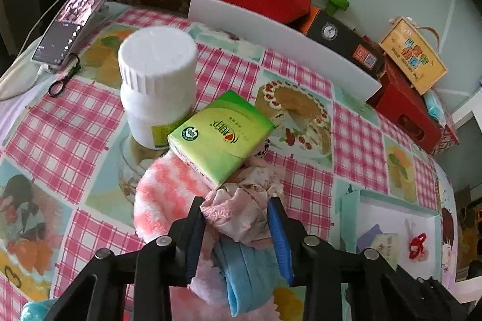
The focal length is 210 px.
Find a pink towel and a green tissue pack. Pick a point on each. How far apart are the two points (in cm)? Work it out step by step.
Pink towel: at (222, 318), depth: about 11.4 cm
Green tissue pack: at (219, 138), depth: about 13.2 cm
Gap in the image plane: about 13.2 cm
Depth gap = 13.2 - 11.4 = 1.8 cm
Straight-line distance = sqrt(gap in the image plane^2 + depth gap^2) = sqrt(13.2^2 + 1.8^2) = 13.3 cm
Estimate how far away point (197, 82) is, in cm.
22.7
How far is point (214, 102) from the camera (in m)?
0.14
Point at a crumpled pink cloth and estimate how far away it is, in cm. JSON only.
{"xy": [243, 211], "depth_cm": 11.7}
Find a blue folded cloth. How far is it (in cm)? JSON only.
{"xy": [246, 271], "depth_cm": 11.7}
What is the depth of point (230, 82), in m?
0.24
